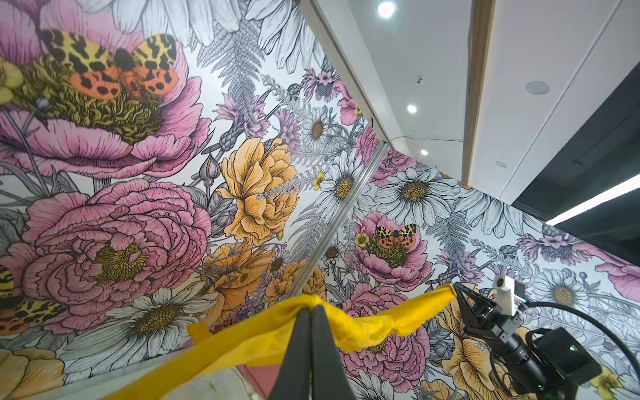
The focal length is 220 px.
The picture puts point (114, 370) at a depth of 583 millimetres.
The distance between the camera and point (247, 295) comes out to 850 millimetres.
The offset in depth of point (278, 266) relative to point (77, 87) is 585 millimetres.
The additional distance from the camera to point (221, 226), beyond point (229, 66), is 167 millimetres.
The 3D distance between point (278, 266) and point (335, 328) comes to 818 millimetres.
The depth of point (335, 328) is 129 millimetres.
